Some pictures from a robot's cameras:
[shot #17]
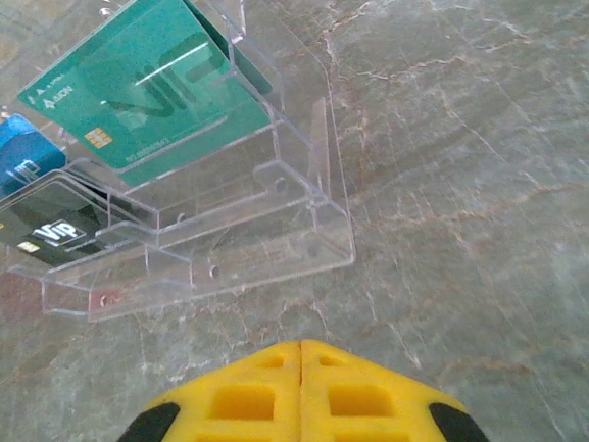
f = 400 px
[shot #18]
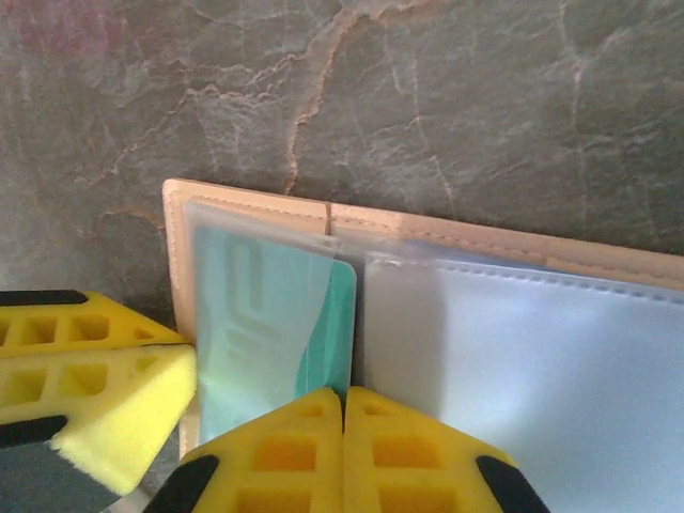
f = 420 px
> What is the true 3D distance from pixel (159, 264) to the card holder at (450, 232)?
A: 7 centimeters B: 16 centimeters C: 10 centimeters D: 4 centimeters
C
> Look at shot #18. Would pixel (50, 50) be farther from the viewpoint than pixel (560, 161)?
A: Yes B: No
A
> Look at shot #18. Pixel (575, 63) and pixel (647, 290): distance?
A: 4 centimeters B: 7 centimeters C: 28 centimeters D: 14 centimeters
A
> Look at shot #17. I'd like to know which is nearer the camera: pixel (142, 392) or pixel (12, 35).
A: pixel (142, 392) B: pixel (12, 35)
A
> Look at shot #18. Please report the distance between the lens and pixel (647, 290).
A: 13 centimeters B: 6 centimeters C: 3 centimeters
B
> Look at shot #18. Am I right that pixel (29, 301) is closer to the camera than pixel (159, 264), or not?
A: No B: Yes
B
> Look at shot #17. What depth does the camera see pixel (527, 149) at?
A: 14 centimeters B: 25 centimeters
A
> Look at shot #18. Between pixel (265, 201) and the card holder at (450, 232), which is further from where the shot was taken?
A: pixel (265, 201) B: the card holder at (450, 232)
A
